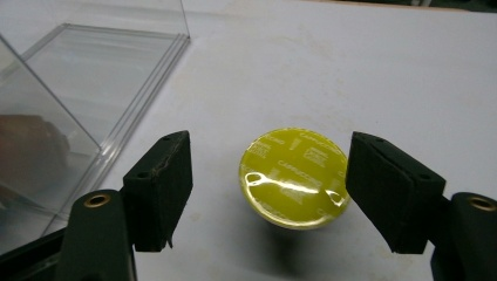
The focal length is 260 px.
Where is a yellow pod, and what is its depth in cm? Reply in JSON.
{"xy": [294, 177], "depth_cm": 12.5}
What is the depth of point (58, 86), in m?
0.22
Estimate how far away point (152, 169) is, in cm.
7.3
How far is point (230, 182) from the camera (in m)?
0.16
